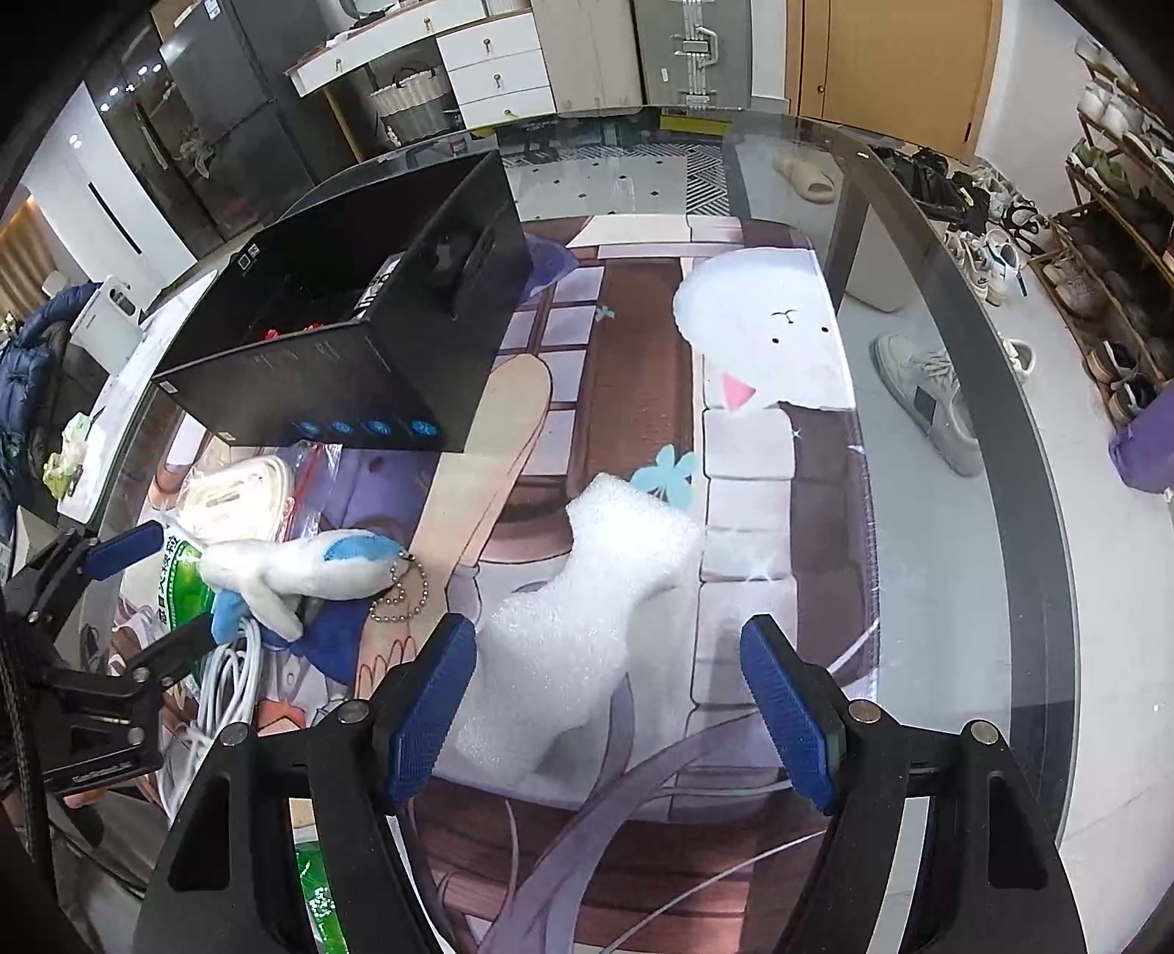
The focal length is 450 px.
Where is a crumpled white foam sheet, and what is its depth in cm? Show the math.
Pixel: (587, 624)
Endpoints: (505, 598), (627, 669)
Apparent size = sqrt((627 - 505)**2 + (669 - 598)**2) = 141 px
True size ~ 3.9 cm
Distance from the camera = focal length * true size / apparent size = 450 * 3.9 / 141 = 12.4 cm
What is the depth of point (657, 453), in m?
0.159
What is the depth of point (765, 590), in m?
0.135
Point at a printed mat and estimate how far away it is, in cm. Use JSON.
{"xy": [748, 514], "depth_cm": 14.6}
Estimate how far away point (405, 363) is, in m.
0.124
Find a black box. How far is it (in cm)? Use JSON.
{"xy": [352, 352], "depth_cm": 11.5}
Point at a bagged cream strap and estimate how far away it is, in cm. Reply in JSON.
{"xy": [235, 492], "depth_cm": 15.9}
